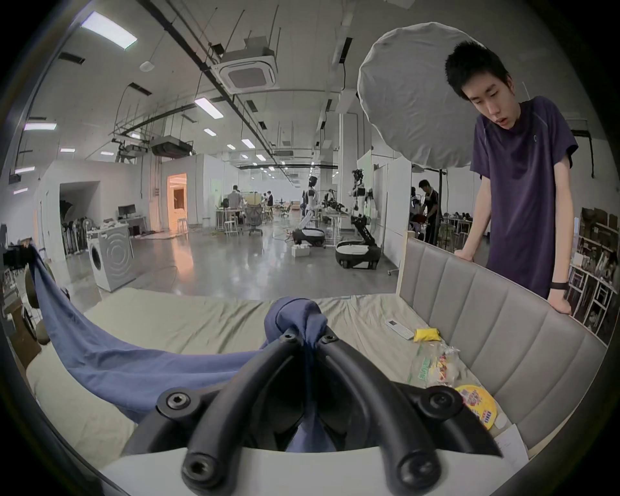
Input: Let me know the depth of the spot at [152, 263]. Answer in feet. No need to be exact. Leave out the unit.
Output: 9
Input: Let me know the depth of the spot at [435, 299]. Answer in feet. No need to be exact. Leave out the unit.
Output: 2
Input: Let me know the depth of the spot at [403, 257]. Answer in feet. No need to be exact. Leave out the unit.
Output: 3
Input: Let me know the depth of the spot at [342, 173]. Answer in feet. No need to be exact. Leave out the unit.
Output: 18
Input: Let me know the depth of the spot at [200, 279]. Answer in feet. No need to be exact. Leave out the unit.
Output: 8
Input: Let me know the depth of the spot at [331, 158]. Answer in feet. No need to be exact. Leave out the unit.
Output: 22
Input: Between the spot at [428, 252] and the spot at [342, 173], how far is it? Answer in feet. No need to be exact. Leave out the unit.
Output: 18
